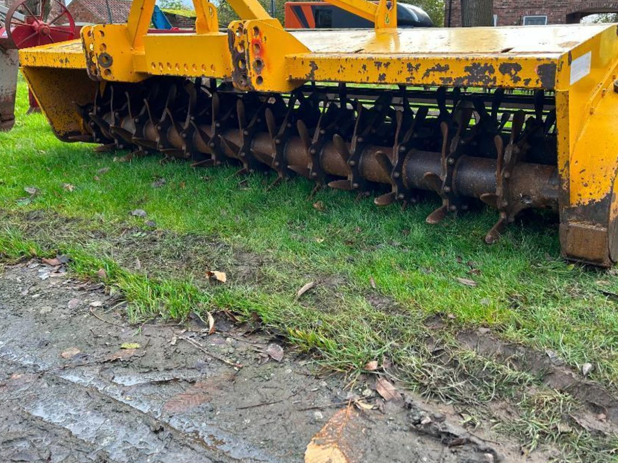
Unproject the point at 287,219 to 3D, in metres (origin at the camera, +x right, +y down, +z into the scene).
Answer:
(-0.13, -0.07, 3.60)

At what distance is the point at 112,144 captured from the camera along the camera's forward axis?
533cm

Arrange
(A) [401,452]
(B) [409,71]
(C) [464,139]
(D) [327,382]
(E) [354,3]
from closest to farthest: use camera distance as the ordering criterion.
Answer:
(A) [401,452] < (D) [327,382] < (B) [409,71] < (C) [464,139] < (E) [354,3]

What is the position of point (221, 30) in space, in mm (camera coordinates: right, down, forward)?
(-701, -1616, 4711)

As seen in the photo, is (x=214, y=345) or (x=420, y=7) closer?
(x=214, y=345)

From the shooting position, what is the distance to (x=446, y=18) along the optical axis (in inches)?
861

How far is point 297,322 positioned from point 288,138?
181 centimetres

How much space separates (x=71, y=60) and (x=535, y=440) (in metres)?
3.84

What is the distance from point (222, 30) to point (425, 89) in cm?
163

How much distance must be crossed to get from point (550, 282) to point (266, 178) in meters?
2.23

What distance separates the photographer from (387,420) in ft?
6.24

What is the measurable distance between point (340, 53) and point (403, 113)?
2.29ft

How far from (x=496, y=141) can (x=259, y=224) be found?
1.46 m

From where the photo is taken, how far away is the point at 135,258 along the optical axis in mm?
3210

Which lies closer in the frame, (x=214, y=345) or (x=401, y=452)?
(x=401, y=452)

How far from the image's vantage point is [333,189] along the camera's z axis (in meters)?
3.91

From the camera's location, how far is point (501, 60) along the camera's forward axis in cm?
230

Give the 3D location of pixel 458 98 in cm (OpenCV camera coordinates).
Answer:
(88, -79, 343)

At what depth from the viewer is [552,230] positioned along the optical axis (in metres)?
3.09

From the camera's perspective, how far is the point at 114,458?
5.95 feet

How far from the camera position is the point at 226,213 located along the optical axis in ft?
12.3

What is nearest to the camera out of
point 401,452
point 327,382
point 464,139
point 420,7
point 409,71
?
point 401,452

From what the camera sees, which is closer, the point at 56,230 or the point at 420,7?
the point at 56,230
